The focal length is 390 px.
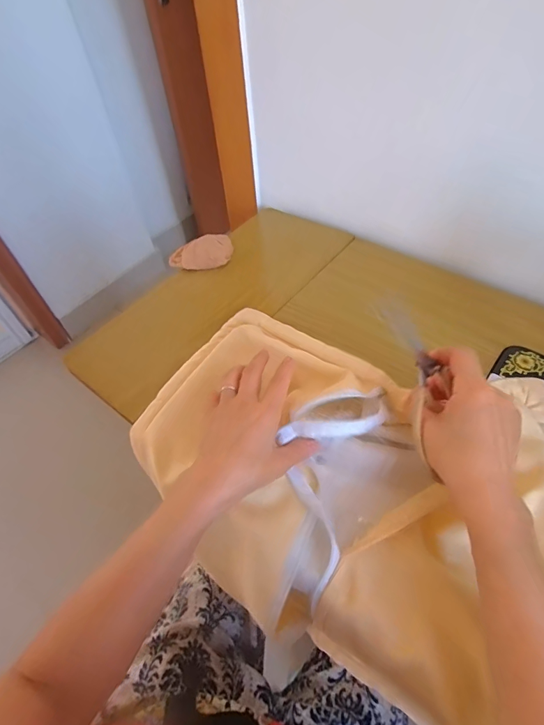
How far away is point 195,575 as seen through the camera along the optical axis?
57.6 centimetres

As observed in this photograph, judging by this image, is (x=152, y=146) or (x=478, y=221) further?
(x=152, y=146)

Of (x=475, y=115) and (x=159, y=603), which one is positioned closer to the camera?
(x=159, y=603)

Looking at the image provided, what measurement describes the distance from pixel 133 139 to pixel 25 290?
2.472 feet

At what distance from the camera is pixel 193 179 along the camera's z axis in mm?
1762

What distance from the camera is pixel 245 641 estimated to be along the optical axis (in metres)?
0.538

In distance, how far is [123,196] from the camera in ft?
5.623

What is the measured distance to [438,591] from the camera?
0.931ft

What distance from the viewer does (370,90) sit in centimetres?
60.4

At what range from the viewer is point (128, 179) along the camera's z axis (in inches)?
66.41

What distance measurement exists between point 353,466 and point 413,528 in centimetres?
7.0

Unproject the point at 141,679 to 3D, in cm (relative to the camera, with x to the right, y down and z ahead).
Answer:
(-15.5, 37.9, 46.5)

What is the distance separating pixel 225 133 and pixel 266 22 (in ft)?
0.563

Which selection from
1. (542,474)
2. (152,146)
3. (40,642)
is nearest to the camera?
(40,642)

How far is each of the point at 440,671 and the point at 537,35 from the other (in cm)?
72.9

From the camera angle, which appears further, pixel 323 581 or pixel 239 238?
pixel 239 238

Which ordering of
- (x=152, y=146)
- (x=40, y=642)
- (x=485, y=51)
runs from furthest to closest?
1. (x=152, y=146)
2. (x=485, y=51)
3. (x=40, y=642)

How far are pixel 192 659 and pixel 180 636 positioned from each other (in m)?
0.028

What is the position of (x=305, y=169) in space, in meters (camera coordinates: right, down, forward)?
(0.057, -0.333, 0.670)

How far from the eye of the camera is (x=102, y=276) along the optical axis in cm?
178.0

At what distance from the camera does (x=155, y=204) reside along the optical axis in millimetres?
1783

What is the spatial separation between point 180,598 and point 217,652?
8.5cm

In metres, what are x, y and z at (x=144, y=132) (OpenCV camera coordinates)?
(-0.529, -0.950, 1.610)
